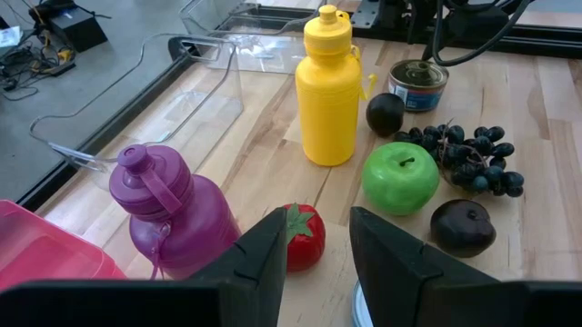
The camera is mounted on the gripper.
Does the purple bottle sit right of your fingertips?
No.
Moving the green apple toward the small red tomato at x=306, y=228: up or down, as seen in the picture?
Down.
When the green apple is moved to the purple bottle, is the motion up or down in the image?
Down.
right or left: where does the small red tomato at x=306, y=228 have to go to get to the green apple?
Right.
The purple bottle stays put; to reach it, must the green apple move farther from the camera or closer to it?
Closer.
